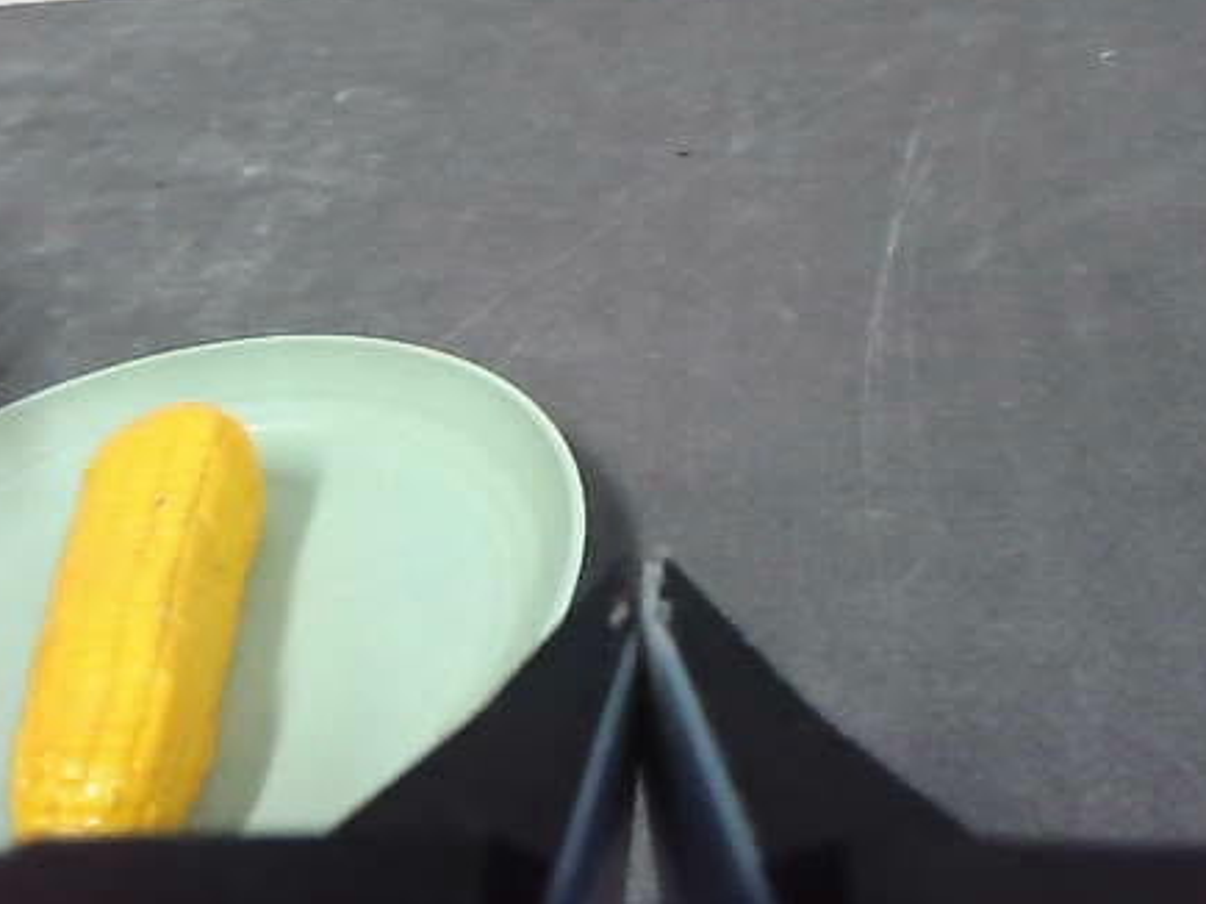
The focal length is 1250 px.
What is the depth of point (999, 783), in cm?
25.1
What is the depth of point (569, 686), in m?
0.10
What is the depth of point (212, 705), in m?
0.27
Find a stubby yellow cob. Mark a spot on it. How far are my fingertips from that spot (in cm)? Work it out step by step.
Where the fingertips would meet: pixel (641, 595), depth ≈ 13.4 cm
Stubby yellow cob: pixel (140, 616), depth ≈ 26.0 cm
Ahead = object depth - fingertip depth = 26.0 - 13.4 = 12.6 cm
Right of the fingertips ≈ -10.4 cm
Down from the fingertips ≈ 2.9 cm
Distance = √(ahead² + right² + down²) = √(12.6² + (-10.4)² + 2.9²) = 16.6 cm
